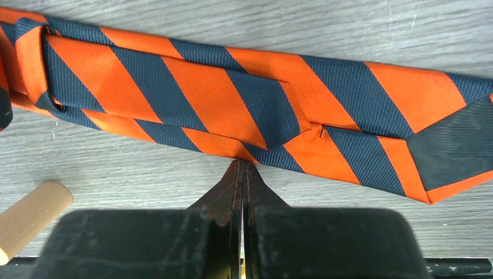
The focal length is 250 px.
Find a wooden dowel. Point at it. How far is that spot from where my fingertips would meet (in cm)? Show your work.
Where the fingertips would meet: pixel (242, 168), depth: about 14.9 cm
Wooden dowel: pixel (29, 218), depth: about 15.6 cm
Forward = object depth - fingertip depth = 15.6 - 14.9 = 0.7 cm
Right of the fingertips: about -13.4 cm
Down from the fingertips: about 3.2 cm
Total distance = sqrt(forward^2 + right^2 + down^2) = sqrt(0.7^2 + (-13.4)^2 + 3.2^2) = 13.8 cm
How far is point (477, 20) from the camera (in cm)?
10.3
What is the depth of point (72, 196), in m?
0.185
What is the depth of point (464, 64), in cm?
11.1
